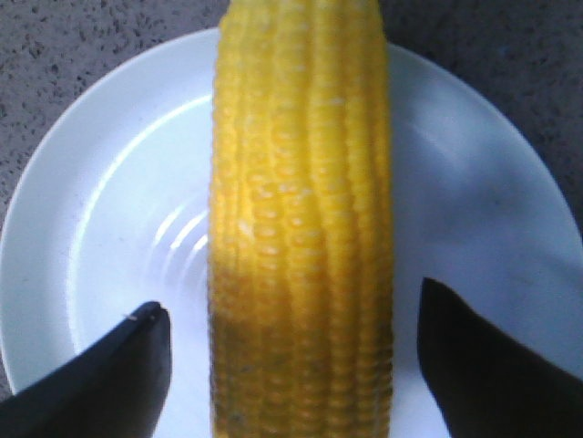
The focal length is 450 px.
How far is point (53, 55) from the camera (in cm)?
15.9
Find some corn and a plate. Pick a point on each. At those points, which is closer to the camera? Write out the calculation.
Corn: pixel (301, 236), depth ~ 9.6 cm
Plate: pixel (106, 225), depth ~ 16.0 cm
Comparison: 9.6 < 16.0
Closer to the camera: corn
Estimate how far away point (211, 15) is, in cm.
14.9
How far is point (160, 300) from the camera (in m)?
0.16
